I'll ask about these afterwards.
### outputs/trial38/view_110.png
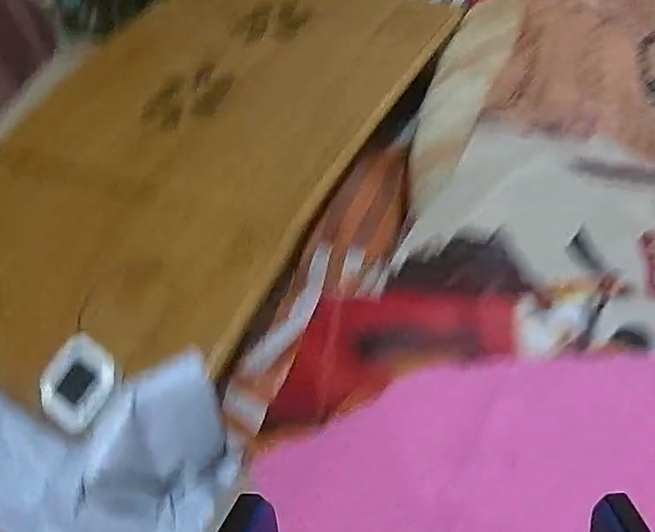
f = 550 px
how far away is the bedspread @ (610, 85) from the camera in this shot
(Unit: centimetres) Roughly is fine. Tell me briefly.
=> 35 centimetres.
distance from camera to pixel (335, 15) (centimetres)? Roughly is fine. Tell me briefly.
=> Around 50 centimetres.
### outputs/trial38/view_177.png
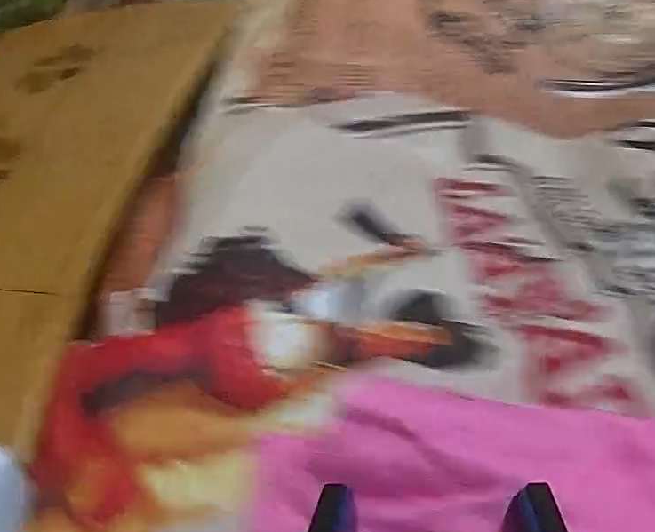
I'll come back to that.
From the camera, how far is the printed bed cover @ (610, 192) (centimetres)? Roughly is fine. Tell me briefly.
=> Looks like 27 centimetres.
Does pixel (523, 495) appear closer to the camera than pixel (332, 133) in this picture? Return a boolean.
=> true
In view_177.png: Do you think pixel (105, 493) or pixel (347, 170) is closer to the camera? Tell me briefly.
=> Going with pixel (105, 493).
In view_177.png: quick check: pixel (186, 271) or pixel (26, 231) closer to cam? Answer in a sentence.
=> I'd say pixel (186, 271).
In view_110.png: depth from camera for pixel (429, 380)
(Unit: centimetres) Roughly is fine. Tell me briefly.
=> Close to 19 centimetres.
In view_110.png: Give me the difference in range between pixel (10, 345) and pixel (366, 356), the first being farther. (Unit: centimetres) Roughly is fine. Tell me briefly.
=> 11 centimetres more distance.
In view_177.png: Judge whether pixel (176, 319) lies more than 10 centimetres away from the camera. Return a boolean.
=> true
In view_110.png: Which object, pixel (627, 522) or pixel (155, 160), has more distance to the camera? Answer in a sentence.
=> That's pixel (155, 160).
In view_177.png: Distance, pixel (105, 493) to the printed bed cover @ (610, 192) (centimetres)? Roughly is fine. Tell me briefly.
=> Best guess: 28 centimetres.
